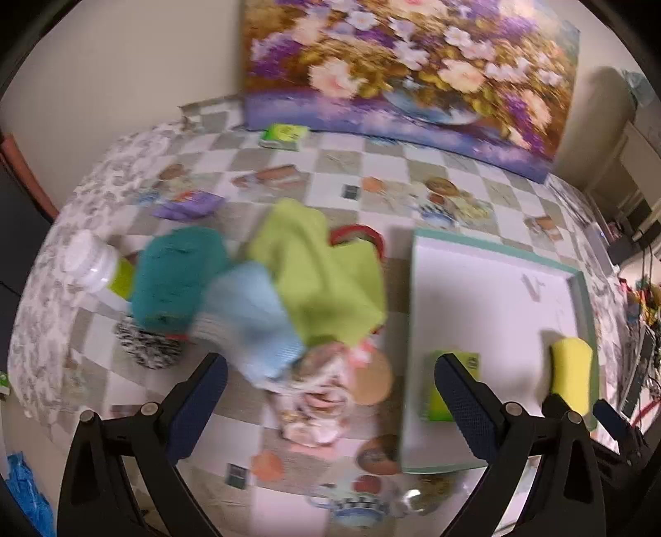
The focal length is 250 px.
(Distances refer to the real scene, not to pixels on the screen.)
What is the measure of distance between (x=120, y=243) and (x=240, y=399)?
11.55 inches

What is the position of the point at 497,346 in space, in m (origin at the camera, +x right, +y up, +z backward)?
(0.181, -0.067, -0.224)

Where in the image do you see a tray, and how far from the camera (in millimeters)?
(496,248), 252 millimeters

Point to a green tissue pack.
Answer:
(438, 401)

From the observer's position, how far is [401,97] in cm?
31.3

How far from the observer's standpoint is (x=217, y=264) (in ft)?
0.560

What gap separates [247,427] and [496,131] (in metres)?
0.555

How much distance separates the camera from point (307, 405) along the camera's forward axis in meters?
0.183

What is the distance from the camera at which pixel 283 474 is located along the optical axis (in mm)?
175

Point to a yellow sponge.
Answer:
(572, 372)

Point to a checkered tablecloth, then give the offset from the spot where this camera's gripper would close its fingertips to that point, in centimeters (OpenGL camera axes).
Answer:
[422, 178], offset (13.5, 18.9, -19.9)

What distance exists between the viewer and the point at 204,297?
0.148m

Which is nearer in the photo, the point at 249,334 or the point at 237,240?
the point at 249,334

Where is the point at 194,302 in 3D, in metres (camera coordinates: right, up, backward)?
(-0.091, -0.012, -0.155)

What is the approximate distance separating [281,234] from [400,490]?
26.3cm

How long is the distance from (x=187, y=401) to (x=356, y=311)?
149 millimetres

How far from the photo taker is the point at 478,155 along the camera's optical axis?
1.170ft

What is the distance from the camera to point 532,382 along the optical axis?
20.3 centimetres

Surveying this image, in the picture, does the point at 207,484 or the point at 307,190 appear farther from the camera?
the point at 307,190

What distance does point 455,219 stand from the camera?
0.298 metres

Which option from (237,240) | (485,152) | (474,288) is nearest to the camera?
(474,288)
